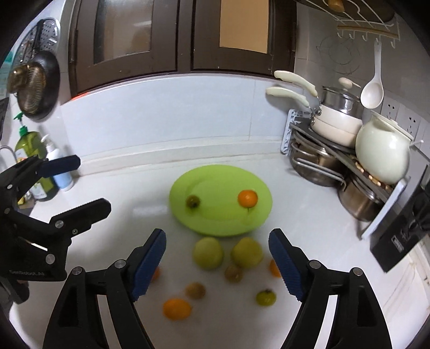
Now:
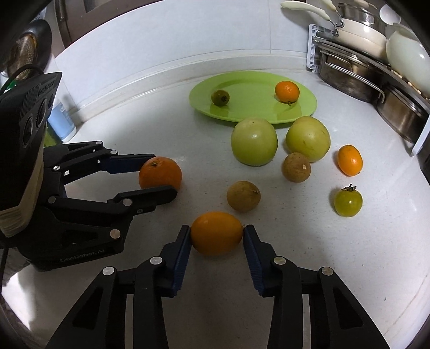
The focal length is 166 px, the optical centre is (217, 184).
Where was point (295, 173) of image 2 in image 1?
[231, 279]
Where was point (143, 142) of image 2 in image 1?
[132, 229]
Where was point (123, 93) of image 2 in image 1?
[116, 162]
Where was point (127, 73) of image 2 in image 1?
[122, 144]
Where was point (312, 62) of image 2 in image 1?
[286, 146]
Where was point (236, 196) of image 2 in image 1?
[191, 291]
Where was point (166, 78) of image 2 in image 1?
[154, 158]
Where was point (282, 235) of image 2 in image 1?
[217, 313]
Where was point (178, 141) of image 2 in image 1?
hidden
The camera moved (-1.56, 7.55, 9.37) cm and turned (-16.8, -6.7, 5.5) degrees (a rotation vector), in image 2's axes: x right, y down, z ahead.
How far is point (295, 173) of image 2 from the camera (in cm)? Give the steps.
Match in image 1: (231, 279)
Lens distortion: too large to triangulate
Estimated depth ≈ 14.0 cm
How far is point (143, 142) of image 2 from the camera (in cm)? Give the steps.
Match in image 1: (132, 229)
Lens distortion: too large to triangulate
Estimated depth ≈ 22.3 cm
